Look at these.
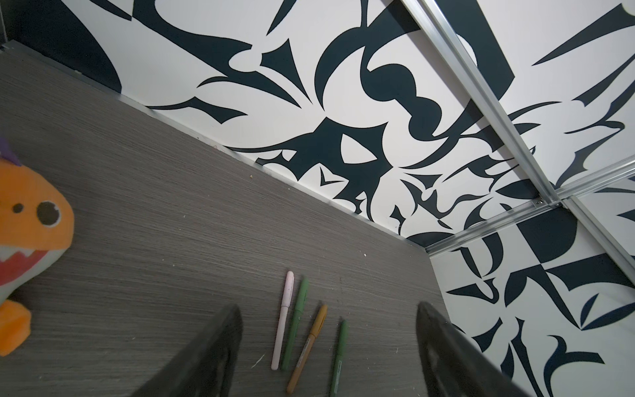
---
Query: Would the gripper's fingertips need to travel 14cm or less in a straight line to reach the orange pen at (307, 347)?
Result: Nope.
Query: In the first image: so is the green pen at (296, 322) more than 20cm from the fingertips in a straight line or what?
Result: Yep.
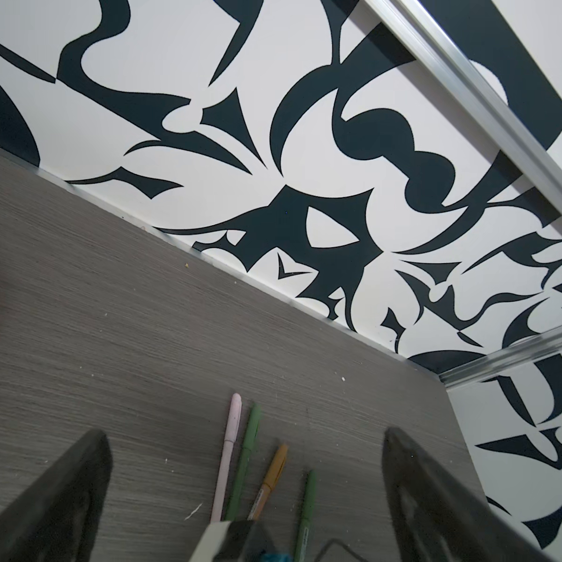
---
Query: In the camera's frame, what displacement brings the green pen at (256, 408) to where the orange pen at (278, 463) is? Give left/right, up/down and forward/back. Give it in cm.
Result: Right: 2.7cm, down: 5.6cm, back: 2.8cm.
